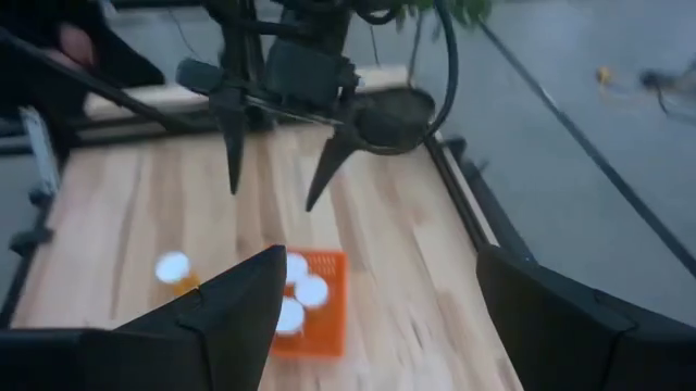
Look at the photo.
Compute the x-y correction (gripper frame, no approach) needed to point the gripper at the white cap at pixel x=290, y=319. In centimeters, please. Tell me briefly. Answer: Move 8.7 cm to the left and 25.5 cm down.
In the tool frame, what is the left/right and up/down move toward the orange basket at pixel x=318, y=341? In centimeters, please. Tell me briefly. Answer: Move 5.6 cm to the left and 31.6 cm down.
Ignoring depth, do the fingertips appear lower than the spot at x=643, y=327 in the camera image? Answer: No.
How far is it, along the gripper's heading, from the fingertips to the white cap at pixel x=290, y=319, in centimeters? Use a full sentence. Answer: Measured along the approach axis, the fingertips are short of the white cap at pixel x=290, y=319 by 27.7 cm.
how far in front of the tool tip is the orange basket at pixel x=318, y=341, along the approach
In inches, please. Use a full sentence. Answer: Along the tool axis, the orange basket at pixel x=318, y=341 sits beyond the tool tip by 12.0 in.
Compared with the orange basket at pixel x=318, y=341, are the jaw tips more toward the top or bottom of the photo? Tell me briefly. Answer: The jaw tips are closer to the top edge than the orange basket at pixel x=318, y=341.
